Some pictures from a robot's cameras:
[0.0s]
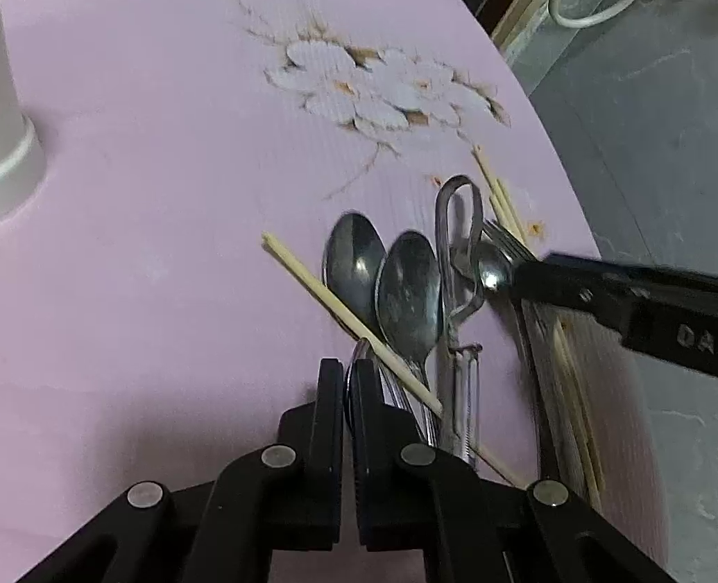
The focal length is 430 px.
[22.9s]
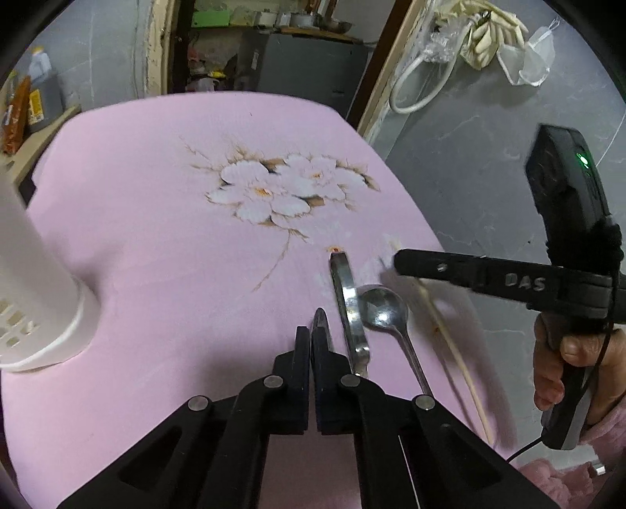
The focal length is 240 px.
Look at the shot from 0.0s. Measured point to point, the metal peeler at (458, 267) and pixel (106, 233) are 16 centimeters apart.
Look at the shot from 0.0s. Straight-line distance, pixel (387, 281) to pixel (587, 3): 87 centimeters.
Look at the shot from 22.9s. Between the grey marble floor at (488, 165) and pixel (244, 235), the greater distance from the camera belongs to the grey marble floor at (488, 165).
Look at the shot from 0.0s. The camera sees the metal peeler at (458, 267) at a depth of 21 centimeters.
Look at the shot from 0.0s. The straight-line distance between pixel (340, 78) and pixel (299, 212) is 13 centimeters.
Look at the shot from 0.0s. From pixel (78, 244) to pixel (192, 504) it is 13 centimeters.
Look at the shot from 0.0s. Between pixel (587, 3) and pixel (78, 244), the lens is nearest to pixel (78, 244).
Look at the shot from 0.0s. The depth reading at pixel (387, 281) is 18 centimeters.
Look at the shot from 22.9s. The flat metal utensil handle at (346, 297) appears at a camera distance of 17 centimeters.
